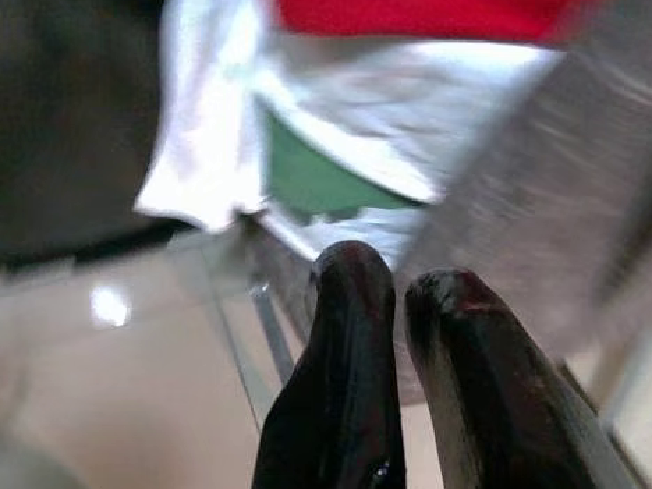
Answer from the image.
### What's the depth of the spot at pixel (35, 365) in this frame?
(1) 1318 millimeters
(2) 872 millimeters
2

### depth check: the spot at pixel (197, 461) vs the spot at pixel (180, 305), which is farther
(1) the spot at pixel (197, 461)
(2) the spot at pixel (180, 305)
2

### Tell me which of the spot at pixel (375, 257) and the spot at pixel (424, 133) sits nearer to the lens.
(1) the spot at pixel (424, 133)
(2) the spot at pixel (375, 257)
2

